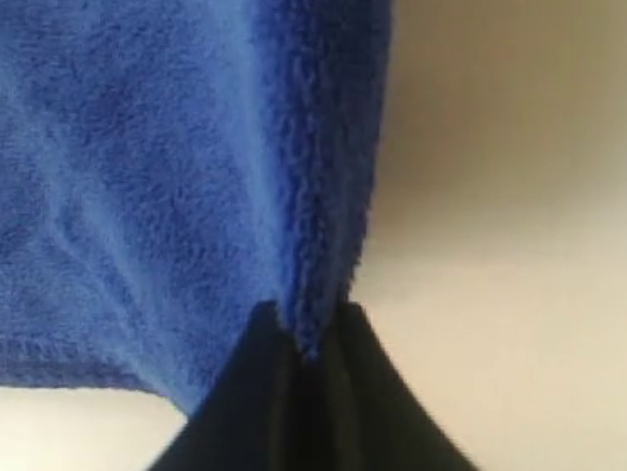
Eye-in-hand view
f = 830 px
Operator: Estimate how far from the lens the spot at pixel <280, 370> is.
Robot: 9.7 cm
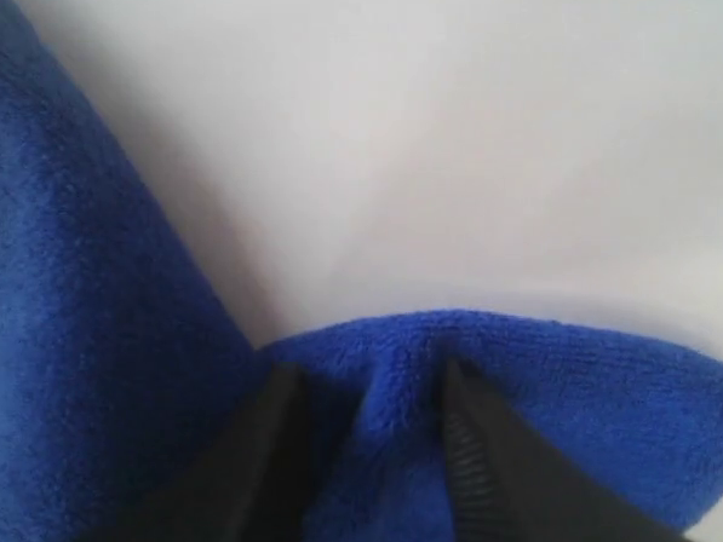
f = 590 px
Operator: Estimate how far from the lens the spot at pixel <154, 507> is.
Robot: 7.2 cm
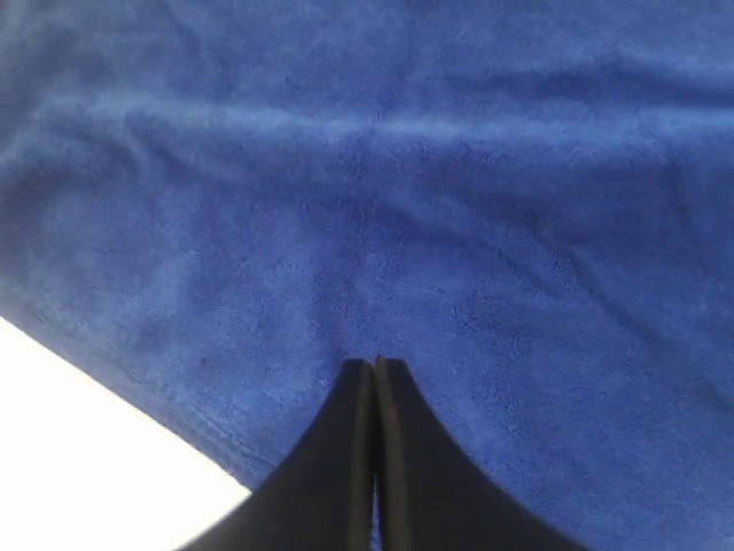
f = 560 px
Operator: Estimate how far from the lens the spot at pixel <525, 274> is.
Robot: 18.1 cm
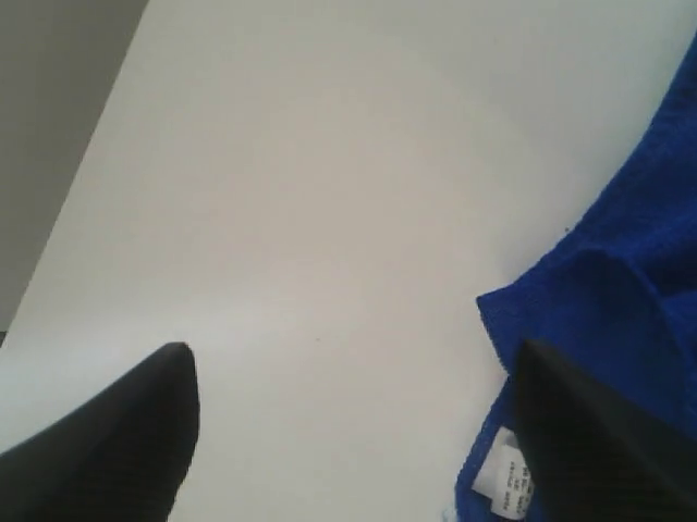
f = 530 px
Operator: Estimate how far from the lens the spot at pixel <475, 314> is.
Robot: 20.5 cm
